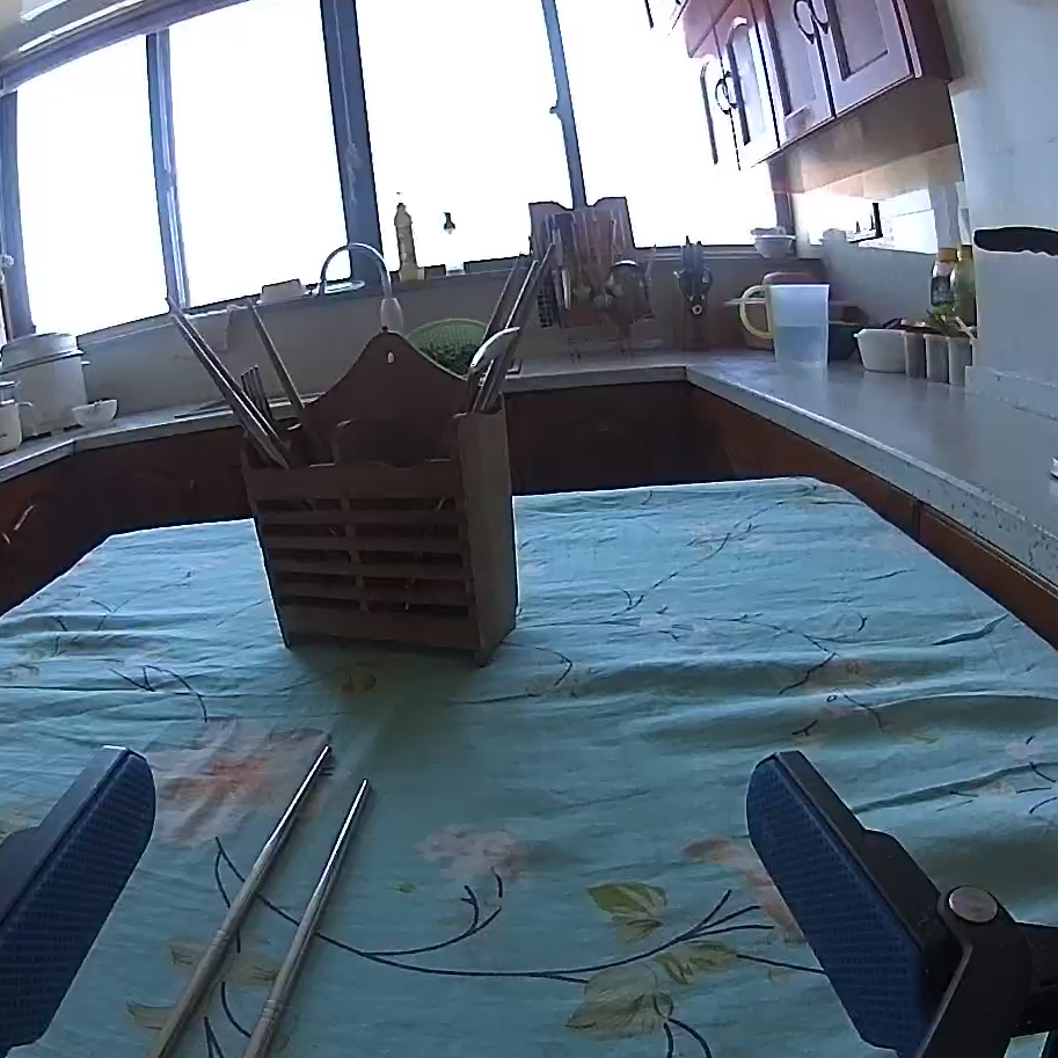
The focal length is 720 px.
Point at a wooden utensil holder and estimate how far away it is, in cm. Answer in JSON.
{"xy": [395, 548], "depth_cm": 37.3}
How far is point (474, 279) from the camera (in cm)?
200.4
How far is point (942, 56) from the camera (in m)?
0.60
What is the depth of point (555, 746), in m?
0.29
